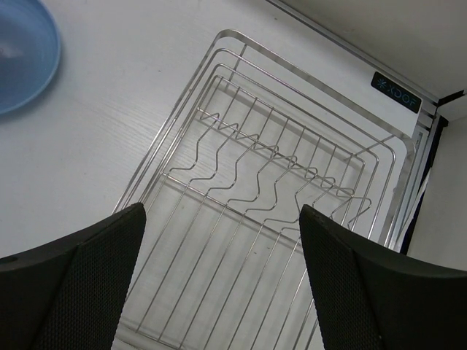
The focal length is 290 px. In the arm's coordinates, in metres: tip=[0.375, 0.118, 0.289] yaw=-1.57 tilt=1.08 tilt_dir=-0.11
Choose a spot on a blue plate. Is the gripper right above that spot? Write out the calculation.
Blue plate: at (30, 39)
Going straight down, the gripper lands at: (189, 223)
Gap right in the image ≈ -0.231 m
Gap up in the image ≈ 0.248 m
Image right, in the arm's axes = (cos(yaw), sin(yaw)) = (cos(-1.57), sin(-1.57)) = (0.001, -1.000)
Image up, in the arm's axes = (-sin(yaw), cos(yaw)) = (1.000, 0.001)
Move = gap right × image right + gap up × image up = -0.231 × (0.001, -1.000) + 0.248 × (1.000, 0.001) = (0.248, 0.231) m
New position = tip + move = (0.375, 0.118) + (0.248, 0.231) = (0.623, 0.349) m
Length of the move = √(0.248² + 0.231²) = 0.339 m
Lined up (within 0.02 m)? 0.339 ≥ 0.02, so no
